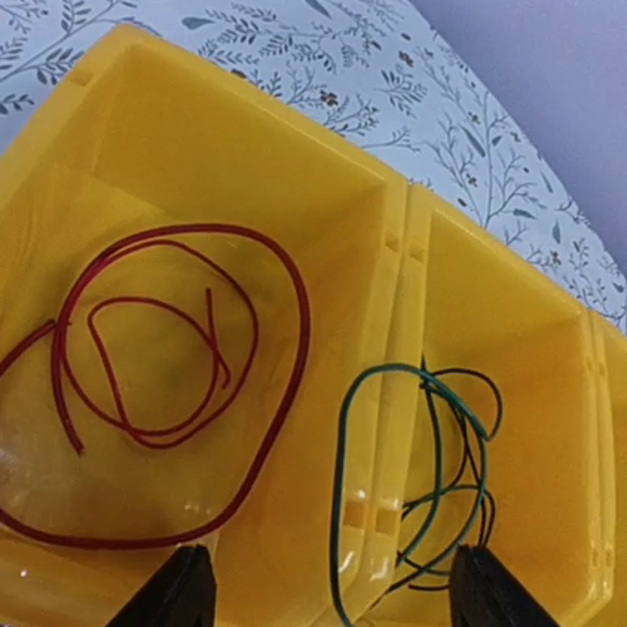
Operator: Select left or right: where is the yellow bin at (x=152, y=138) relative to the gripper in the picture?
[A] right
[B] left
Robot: B
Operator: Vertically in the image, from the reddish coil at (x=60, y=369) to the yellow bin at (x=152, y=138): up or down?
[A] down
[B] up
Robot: B
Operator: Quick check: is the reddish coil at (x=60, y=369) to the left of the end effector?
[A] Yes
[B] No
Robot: A
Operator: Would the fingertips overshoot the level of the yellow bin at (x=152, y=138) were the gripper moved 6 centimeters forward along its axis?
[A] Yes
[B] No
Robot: B
